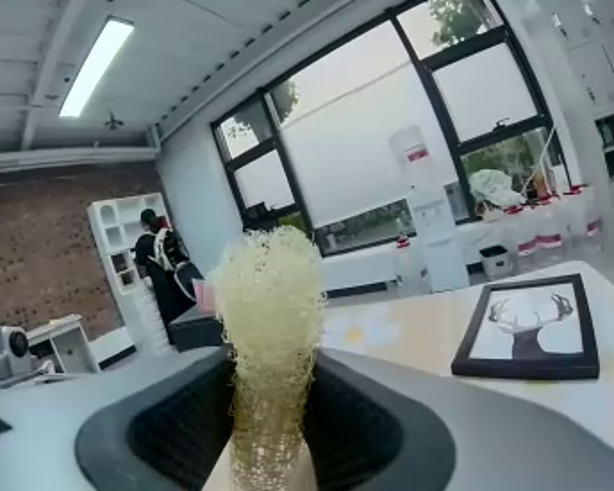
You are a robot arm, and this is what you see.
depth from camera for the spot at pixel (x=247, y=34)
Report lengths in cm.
Around 226.6 cm.
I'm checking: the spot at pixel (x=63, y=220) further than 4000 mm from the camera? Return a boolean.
False
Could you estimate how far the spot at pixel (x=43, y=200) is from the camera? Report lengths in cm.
Approximately 222.8 cm.
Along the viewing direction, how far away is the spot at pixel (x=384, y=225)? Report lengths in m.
The camera is 2.855 m from the spot at pixel (x=384, y=225).
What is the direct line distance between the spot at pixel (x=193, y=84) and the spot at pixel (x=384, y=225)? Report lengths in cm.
I'd say 283.1 cm.
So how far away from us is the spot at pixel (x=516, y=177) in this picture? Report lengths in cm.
The depth is 214.5 cm.
